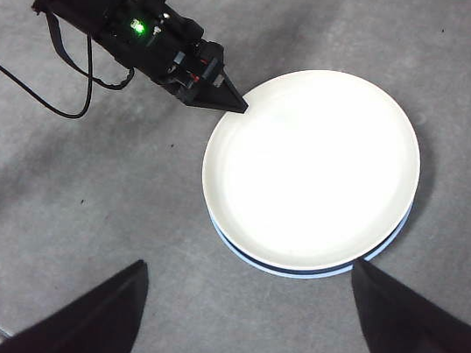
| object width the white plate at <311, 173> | 21 cm |
